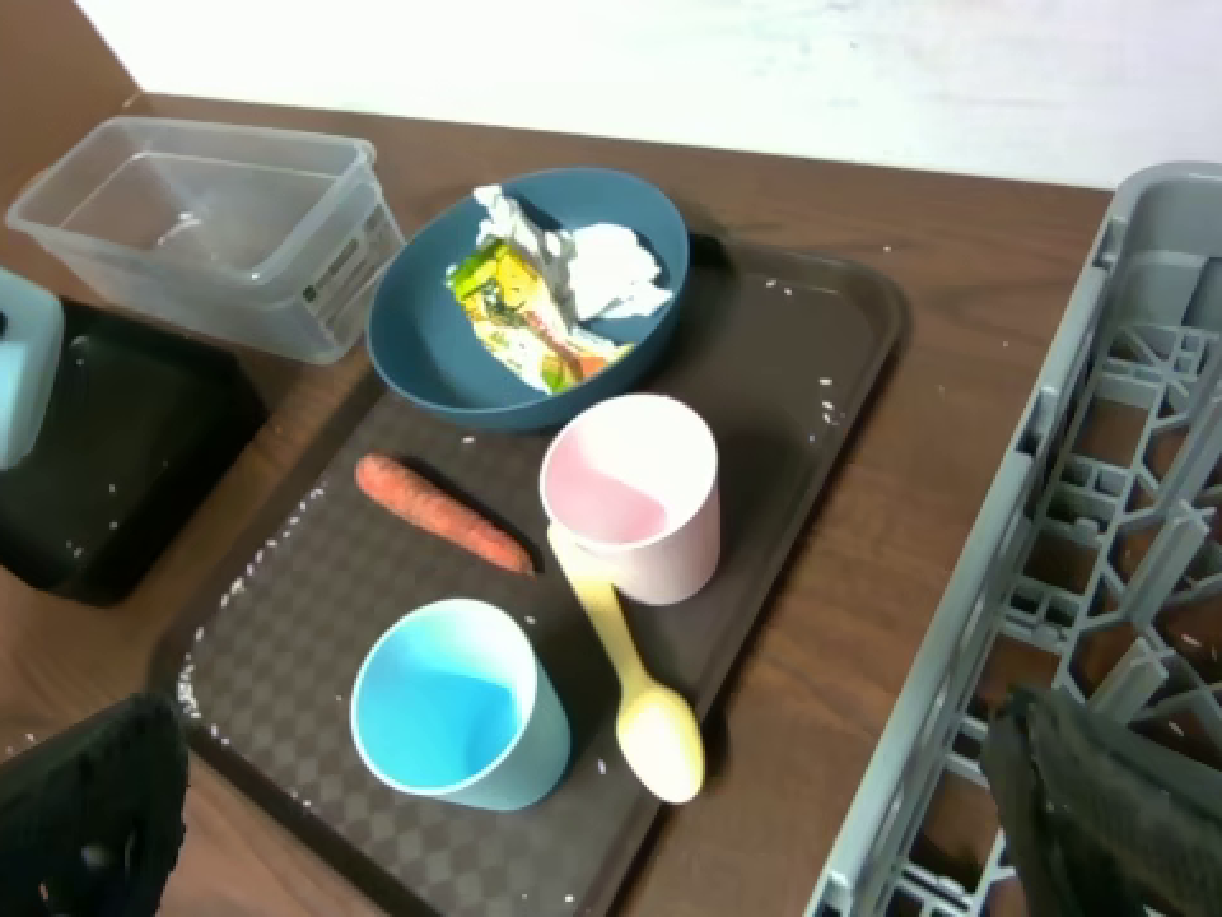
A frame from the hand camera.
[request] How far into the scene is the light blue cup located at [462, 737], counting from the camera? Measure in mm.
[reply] ~361 mm.
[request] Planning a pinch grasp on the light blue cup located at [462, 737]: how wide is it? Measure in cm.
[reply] ~8.2 cm.
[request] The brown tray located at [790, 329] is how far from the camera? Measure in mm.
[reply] ~476 mm.
